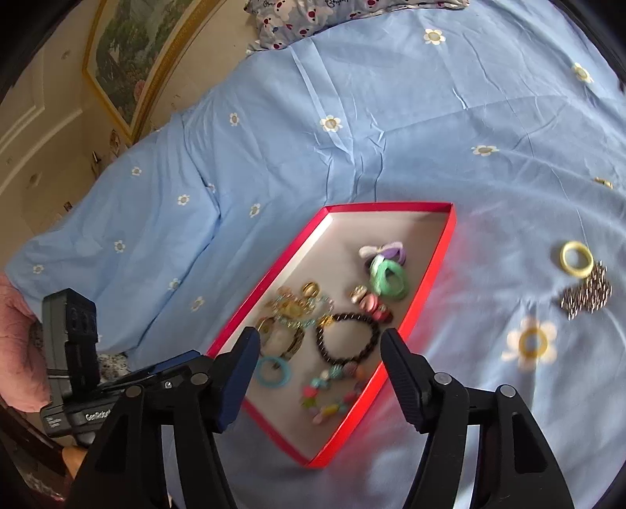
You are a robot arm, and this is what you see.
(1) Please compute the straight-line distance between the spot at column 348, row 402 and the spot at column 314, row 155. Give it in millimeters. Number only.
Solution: 512
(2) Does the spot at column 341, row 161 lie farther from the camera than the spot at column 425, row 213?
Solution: yes
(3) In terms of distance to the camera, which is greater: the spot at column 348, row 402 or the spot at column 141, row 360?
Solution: spot at column 141, row 360
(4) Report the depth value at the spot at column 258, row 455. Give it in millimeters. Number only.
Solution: 170
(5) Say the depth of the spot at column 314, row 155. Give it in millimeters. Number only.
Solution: 522
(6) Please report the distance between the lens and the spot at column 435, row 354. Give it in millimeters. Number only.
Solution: 162
